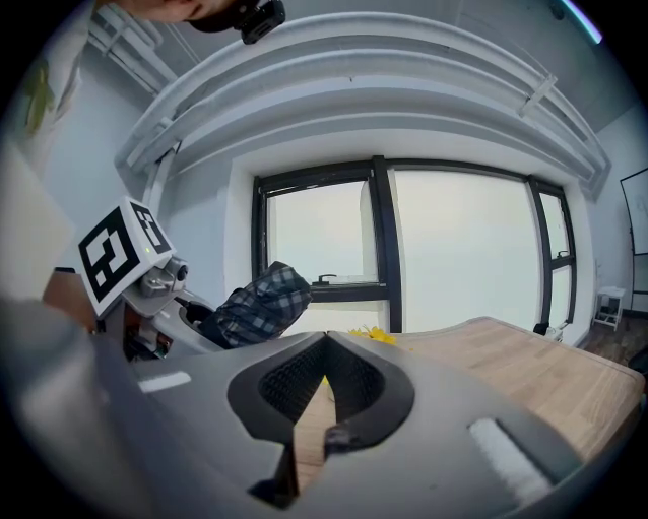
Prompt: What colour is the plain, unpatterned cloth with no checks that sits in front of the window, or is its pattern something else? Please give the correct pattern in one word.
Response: Plaid

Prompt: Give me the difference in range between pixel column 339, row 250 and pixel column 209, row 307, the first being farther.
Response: 86.1 cm

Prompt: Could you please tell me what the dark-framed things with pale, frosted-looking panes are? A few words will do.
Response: Windows in the wall

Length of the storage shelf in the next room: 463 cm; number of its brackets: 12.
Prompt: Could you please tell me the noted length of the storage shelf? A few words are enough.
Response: 463 cm

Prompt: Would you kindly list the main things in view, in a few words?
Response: Gripper, windows, pipes, wooden table, checked cloth, black-and-white marker cube, yellow object

